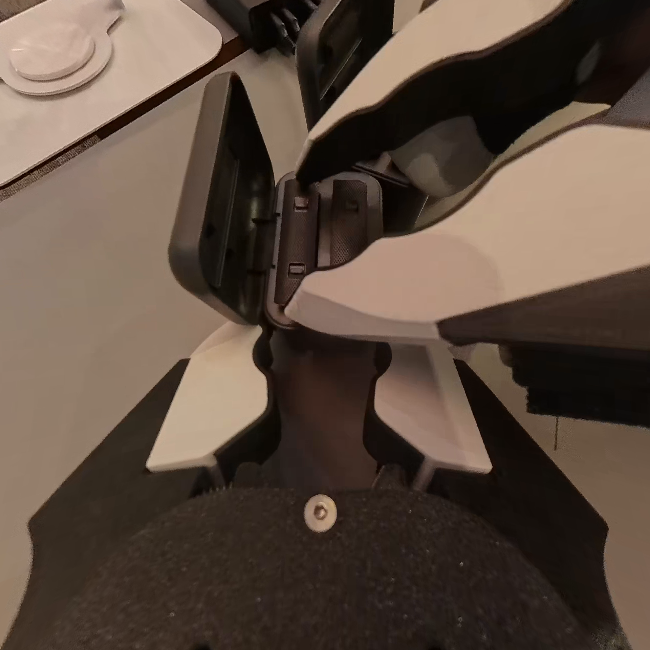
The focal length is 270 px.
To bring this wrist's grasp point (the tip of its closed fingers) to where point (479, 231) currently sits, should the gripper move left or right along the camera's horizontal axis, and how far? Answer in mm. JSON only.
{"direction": "right", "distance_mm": 30}

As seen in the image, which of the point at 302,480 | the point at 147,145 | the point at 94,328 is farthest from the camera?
the point at 147,145

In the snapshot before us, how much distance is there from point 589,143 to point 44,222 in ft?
0.877

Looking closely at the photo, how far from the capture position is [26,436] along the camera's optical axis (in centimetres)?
14.1

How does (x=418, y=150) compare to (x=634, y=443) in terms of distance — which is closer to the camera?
(x=418, y=150)

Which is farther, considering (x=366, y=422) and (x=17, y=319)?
(x=17, y=319)

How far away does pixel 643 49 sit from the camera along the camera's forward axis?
61 millimetres

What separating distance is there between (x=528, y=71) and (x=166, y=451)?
0.119 meters

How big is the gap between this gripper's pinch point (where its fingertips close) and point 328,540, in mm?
108

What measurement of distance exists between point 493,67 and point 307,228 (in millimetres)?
68

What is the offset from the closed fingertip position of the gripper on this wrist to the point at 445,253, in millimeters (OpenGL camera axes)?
(25, 5, 90)

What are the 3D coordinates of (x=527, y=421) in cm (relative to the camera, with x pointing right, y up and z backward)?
(10.2, -4.9, -13.7)

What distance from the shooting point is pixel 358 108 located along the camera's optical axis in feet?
0.262

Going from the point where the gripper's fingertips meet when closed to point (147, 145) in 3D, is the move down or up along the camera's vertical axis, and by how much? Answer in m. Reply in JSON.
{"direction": "up", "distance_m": 0.120}

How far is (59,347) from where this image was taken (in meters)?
0.155

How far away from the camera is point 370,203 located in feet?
0.369

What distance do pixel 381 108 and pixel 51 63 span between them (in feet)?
0.954

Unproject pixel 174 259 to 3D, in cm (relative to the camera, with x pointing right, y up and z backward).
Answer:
(-3.7, 1.6, -6.8)

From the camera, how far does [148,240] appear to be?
6.85 inches

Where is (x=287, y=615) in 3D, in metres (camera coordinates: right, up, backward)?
(-0.005, -0.041, -0.038)

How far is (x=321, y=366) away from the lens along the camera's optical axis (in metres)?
0.149

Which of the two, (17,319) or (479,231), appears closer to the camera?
(479,231)

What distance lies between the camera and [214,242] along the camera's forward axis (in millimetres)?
78

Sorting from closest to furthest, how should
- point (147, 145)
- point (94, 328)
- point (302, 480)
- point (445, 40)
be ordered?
point (445, 40)
point (302, 480)
point (94, 328)
point (147, 145)

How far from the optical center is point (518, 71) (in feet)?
0.204

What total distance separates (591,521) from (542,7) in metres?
0.169

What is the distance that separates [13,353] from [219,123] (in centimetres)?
18.0
